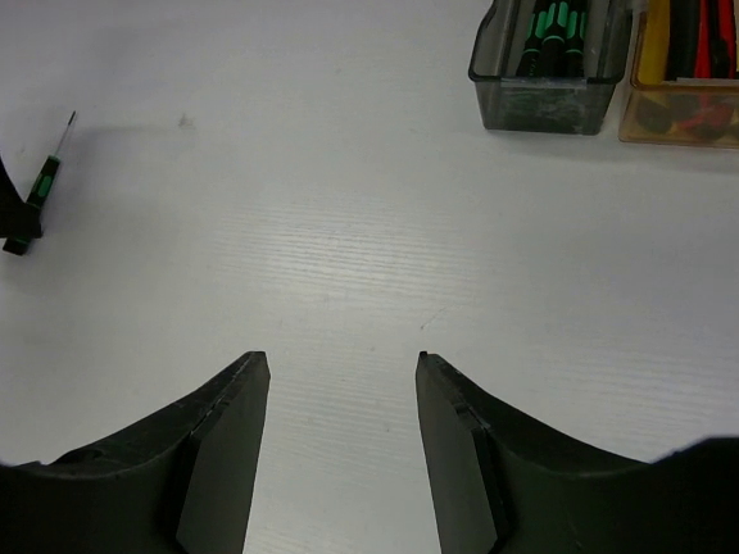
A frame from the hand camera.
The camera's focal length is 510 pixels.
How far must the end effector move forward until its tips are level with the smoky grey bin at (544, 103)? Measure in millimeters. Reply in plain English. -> Something like 197 millimetres.
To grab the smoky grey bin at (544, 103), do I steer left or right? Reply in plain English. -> Looks like right.
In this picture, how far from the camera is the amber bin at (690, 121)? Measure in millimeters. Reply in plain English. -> Around 276 millimetres.
